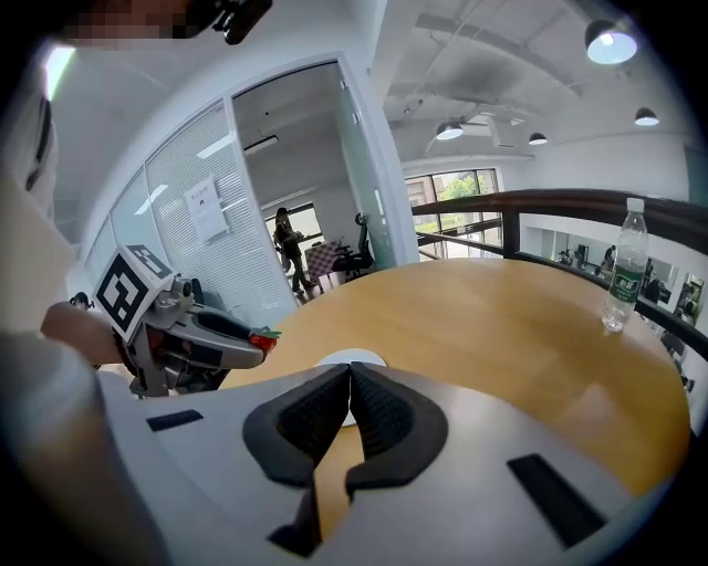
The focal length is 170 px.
<question>Seen from the camera, which is farther off, the spot at pixel (x=398, y=130) or the spot at pixel (x=357, y=306)?</question>
<answer>the spot at pixel (x=398, y=130)</answer>
<question>Looking at this photo, is the spot at pixel (x=302, y=137) farther from the camera than the spot at pixel (x=249, y=210)?</question>
<answer>yes</answer>
<question>How far does the spot at pixel (x=302, y=191) lie from the point of view of this shot? Round it.</question>
<answer>around 356 cm</answer>
